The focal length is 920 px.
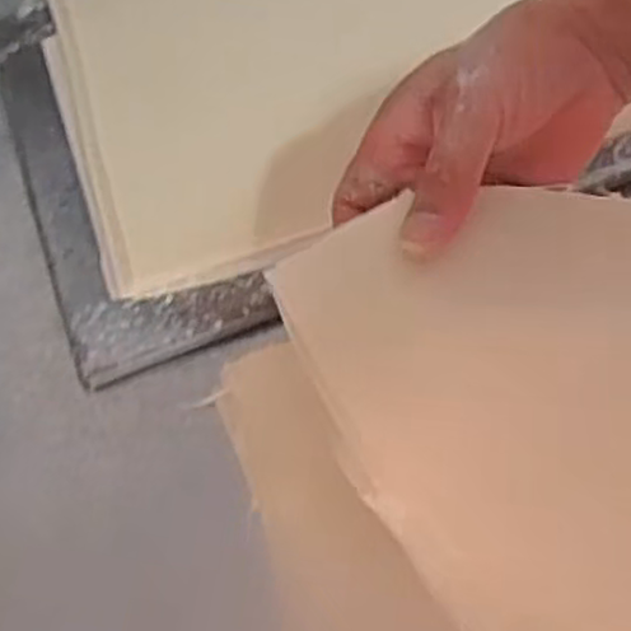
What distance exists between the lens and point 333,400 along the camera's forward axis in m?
0.370

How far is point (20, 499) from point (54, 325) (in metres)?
0.093

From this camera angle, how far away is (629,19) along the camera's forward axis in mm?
369

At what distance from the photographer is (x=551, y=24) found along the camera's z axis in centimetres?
37.9

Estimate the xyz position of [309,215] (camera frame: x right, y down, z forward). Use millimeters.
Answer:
(-3, -56, 510)

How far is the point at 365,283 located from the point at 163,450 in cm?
17.7

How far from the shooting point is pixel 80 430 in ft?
1.637

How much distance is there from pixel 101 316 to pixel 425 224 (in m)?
0.215

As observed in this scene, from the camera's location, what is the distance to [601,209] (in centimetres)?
43.1

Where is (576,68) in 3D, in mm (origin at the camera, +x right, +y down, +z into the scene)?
(111, -105, 375)

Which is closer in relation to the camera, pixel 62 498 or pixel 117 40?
pixel 62 498

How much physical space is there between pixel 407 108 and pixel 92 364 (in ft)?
0.729

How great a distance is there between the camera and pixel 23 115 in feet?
1.829

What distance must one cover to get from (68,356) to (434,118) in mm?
247

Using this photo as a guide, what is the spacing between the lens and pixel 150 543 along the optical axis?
0.475 metres

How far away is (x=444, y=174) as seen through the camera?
14.23 inches

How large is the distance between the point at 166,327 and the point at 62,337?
59mm

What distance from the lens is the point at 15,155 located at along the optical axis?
55.5cm

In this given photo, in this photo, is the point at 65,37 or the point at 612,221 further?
the point at 65,37

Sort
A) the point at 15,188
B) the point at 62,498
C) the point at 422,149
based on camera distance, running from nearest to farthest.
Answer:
the point at 422,149, the point at 62,498, the point at 15,188

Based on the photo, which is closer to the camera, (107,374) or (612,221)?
(612,221)

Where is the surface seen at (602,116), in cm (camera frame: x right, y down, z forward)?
(12.8, -8.8, 39.4)

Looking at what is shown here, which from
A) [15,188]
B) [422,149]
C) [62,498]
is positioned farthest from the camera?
[15,188]
